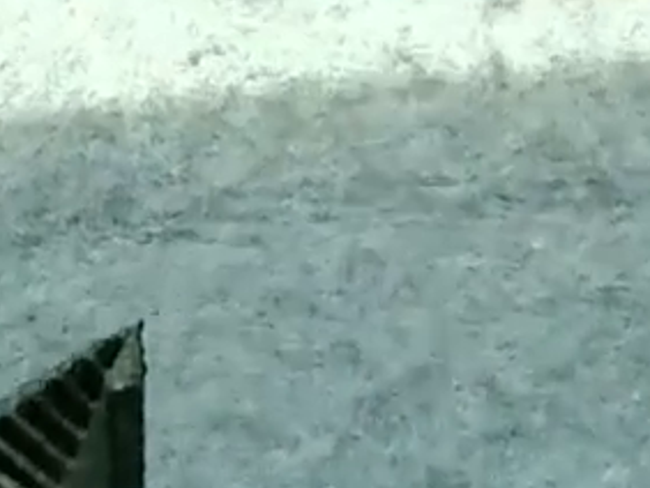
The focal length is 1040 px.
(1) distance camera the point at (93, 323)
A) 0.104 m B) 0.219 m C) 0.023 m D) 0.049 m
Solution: B
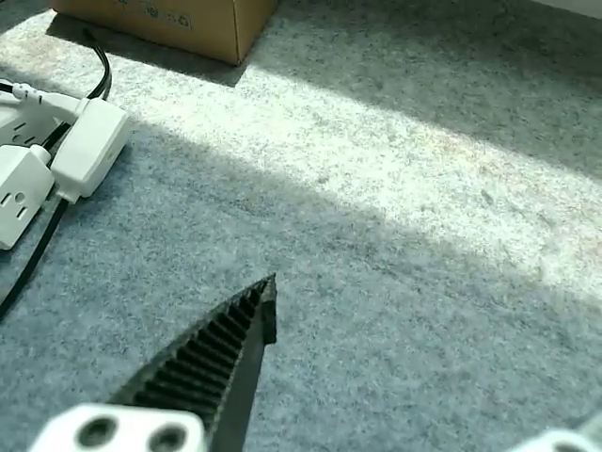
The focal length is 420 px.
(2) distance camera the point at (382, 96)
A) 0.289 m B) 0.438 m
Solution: A
